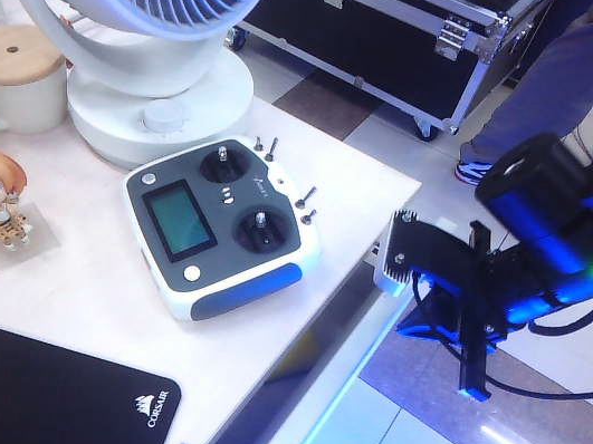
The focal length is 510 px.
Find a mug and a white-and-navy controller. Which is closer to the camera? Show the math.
Mug: pixel (30, 107), depth ≈ 54.2 cm
White-and-navy controller: pixel (225, 238), depth ≈ 43.5 cm
Depths: 43.5 < 54.2
Closer: white-and-navy controller
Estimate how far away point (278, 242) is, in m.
0.431
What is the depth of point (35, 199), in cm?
51.7
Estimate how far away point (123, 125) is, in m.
0.518
